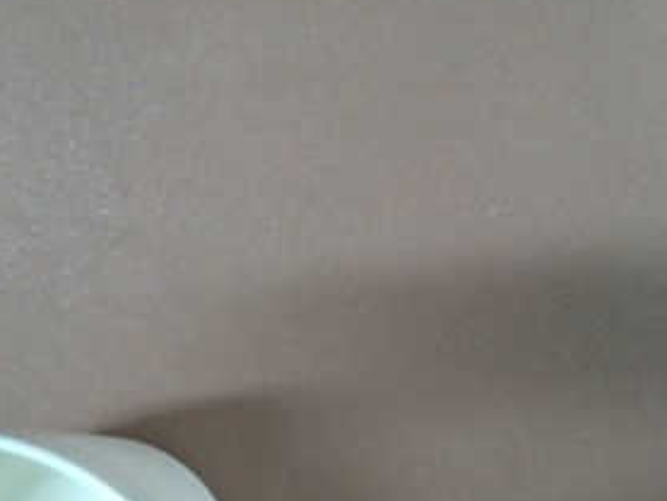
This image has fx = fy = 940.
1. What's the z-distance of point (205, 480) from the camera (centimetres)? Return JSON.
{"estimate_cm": 19.7}
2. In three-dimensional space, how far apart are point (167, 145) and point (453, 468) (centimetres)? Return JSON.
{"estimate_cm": 9.2}
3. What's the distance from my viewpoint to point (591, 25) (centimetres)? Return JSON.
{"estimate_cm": 20.0}
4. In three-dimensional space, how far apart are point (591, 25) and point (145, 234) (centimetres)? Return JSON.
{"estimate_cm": 10.3}
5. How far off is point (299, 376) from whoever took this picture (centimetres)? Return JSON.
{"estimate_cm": 19.8}
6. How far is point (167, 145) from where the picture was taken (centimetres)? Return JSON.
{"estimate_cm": 19.8}
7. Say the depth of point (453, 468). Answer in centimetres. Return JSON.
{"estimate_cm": 19.8}
